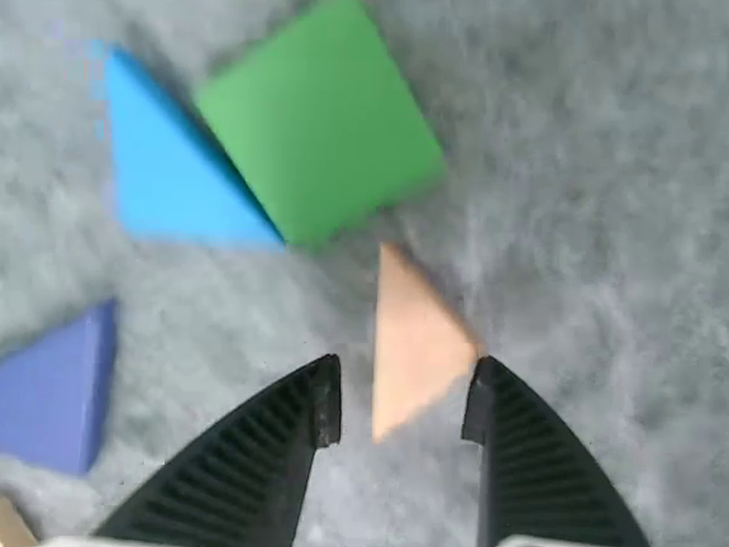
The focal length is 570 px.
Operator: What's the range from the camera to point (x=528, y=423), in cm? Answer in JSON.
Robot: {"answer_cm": 10.3}
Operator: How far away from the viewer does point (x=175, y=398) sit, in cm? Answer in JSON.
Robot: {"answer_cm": 14.3}
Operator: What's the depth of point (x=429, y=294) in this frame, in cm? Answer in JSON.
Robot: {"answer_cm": 12.4}
